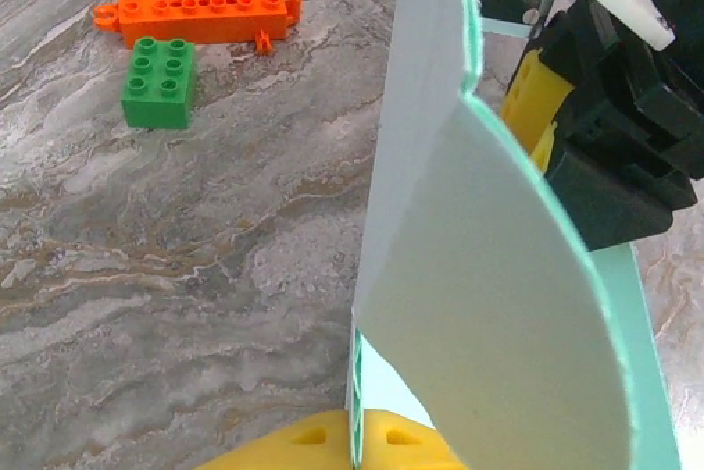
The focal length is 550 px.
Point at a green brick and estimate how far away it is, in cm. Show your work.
Location: (158, 92)
Edges: (127, 81), (193, 87)
Apparent size = sqrt((193 - 127)^2 + (87 - 81)^2) = 66 px
True size ≈ 3.3 cm
Distance = focal length * true size / apparent size = 550 * 3.3 / 66 = 27.5 cm
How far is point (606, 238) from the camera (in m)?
0.22
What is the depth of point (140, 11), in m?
0.31
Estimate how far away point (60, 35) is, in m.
0.32
